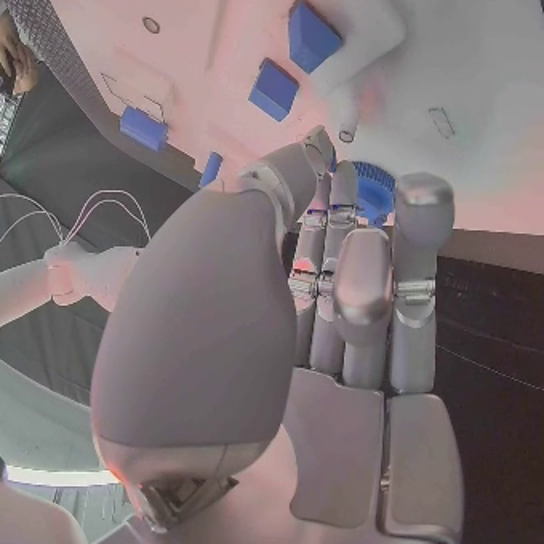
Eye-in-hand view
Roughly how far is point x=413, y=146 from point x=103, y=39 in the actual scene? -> 25.5cm
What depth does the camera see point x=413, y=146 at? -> 10.7cm
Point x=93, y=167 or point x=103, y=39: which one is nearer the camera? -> point x=103, y=39
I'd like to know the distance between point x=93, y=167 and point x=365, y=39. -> 120.0cm
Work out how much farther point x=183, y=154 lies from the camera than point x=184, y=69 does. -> 23.6cm
